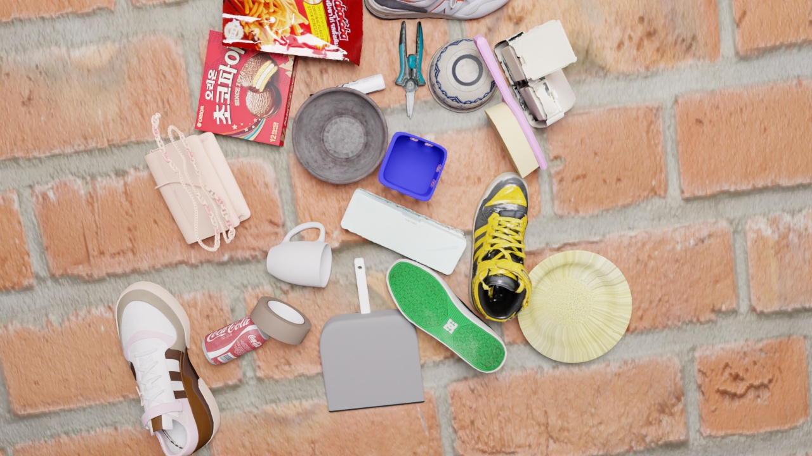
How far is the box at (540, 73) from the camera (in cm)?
84.1
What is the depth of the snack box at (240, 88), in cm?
91.2
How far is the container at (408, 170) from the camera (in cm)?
88.9
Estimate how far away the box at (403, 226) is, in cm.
93.2
